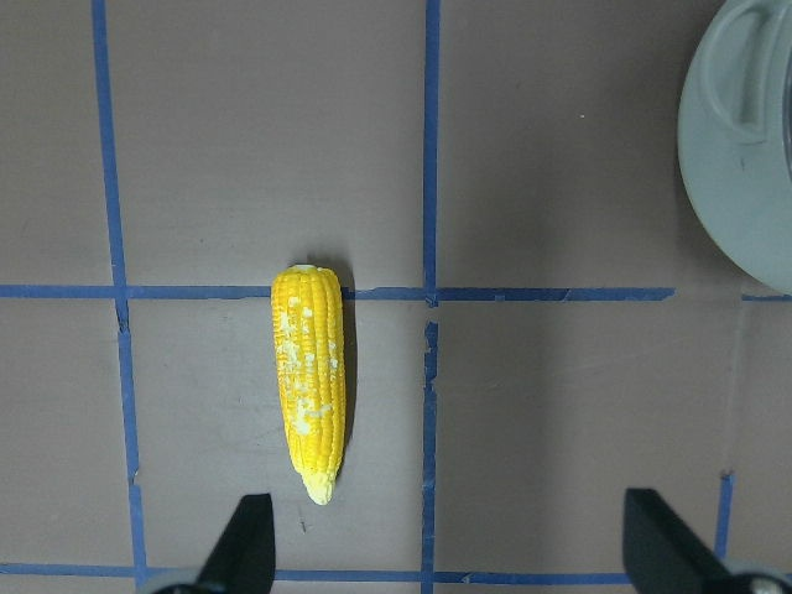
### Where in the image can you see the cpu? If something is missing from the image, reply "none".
none

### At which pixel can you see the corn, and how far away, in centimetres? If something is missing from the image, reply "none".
column 311, row 383, 40.2 cm

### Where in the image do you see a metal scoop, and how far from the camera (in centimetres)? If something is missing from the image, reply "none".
none

